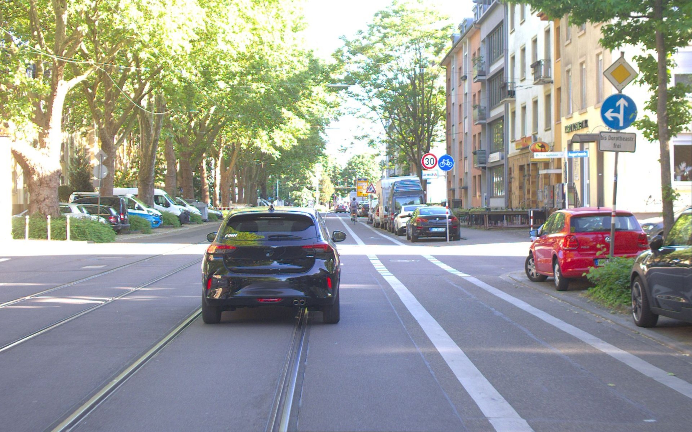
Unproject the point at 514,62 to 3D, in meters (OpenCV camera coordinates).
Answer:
(10.28, -8.94, 74.43)

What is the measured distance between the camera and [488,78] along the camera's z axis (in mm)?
79941

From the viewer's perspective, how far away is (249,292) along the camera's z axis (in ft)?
47.6

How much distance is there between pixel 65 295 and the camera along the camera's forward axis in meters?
20.8

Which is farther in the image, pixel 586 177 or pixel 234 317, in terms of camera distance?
pixel 586 177

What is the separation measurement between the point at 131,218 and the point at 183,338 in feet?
148

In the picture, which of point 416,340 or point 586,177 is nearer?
point 416,340

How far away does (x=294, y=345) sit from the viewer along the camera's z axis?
1333 cm

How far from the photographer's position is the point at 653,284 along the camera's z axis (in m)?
15.3

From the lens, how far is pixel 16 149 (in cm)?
4527

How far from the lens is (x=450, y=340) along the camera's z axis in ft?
45.9

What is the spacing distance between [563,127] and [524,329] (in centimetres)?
4343

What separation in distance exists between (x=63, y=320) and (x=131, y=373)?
18.2 ft

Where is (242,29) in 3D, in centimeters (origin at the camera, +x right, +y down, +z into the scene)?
(-411, -737, 5033)

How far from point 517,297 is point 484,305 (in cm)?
176

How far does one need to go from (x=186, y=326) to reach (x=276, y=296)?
1.99 m

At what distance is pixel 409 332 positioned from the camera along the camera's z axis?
14731 mm

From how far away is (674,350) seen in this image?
13.8m

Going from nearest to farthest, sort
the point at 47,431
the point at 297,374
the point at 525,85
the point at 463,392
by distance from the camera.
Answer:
the point at 47,431 → the point at 463,392 → the point at 297,374 → the point at 525,85

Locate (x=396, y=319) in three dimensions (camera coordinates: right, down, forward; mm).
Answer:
(700, 1417, 16329)

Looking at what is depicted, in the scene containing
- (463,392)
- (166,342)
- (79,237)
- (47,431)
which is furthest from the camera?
(79,237)

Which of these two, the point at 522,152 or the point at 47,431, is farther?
the point at 522,152

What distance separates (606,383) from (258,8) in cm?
4237
